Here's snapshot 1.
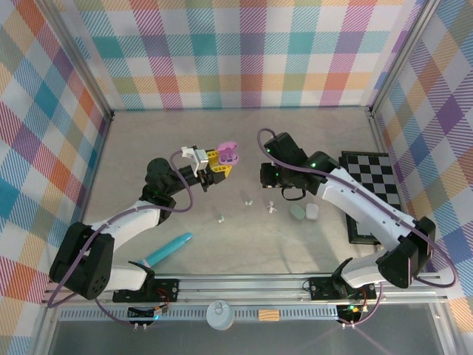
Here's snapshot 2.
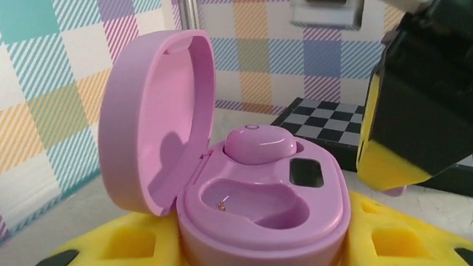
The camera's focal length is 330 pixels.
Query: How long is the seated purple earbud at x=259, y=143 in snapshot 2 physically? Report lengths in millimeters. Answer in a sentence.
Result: It comes to about 21 mm.
